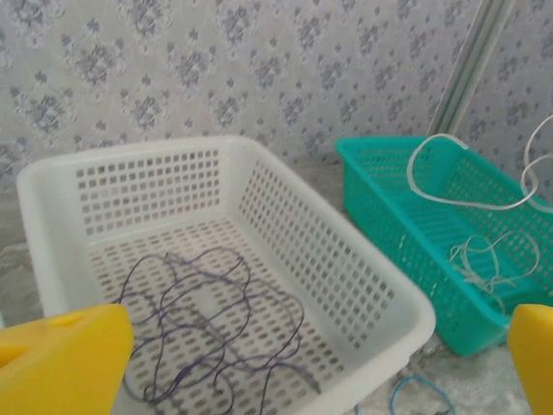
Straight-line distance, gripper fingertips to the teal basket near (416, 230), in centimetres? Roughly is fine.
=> Approximately 34cm
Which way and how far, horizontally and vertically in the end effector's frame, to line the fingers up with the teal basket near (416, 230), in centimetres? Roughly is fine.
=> 11cm to the right, 15cm down
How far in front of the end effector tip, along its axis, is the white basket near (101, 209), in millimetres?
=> Approximately 297mm
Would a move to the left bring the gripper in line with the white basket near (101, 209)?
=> Yes
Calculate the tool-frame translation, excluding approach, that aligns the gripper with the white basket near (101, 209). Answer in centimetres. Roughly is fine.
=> 24cm to the left, 14cm down
